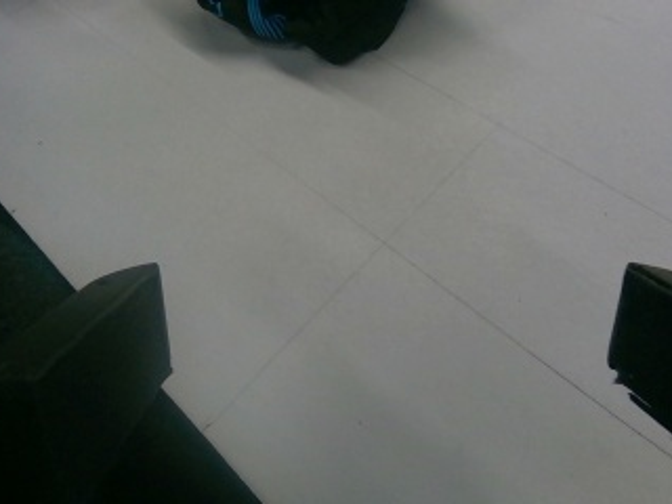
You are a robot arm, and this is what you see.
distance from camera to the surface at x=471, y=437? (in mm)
169 mm
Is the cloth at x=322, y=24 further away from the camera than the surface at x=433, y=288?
Yes
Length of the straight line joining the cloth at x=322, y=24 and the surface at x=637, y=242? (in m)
0.188 m
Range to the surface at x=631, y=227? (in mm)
202 mm
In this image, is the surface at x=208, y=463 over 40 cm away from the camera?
No
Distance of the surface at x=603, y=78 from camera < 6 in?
No
